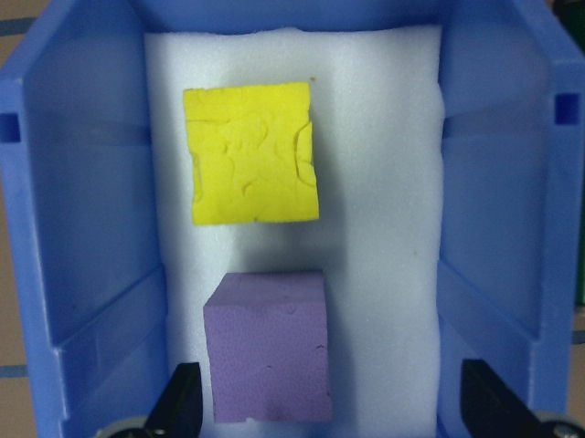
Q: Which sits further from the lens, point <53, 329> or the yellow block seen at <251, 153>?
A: The yellow block seen at <251, 153>.
